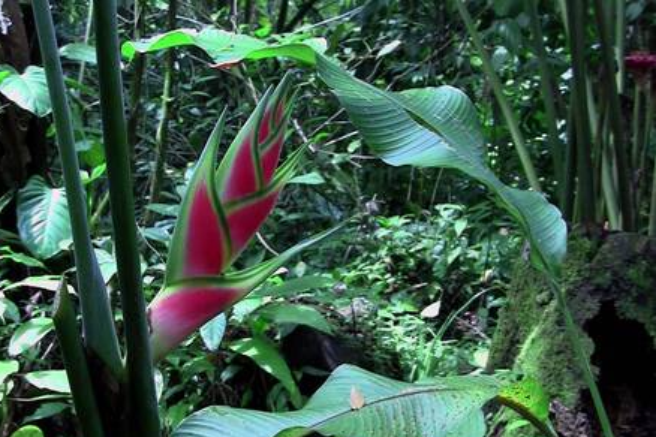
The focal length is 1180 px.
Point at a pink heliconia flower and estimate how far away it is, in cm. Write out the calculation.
Position in the image: (223, 225)
Edge pixels: (158, 359), (289, 78)
Apparent size = sqrt((289 - 158)**2 + (359 - 78)**2) = 310 px
Actual size ~ 31.2 cm
Distance from the camera = focal length * actual size / apparent size = 1180 * 31.2 / 310 = 118.8 cm
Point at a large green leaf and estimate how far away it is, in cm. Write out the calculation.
Position in the image: (396, 124)
Edge pixels: (126, 44), (563, 223)
Apparent size = sqrt((563 - 126)**2 + (223 - 44)**2) = 472 px
Actual size ~ 58.2 cm
Distance from the camera = focal length * actual size / apparent size = 1180 * 58.2 / 472 = 145.5 cm
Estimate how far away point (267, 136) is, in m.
1.203
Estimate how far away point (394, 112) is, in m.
1.459
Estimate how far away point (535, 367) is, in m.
1.891
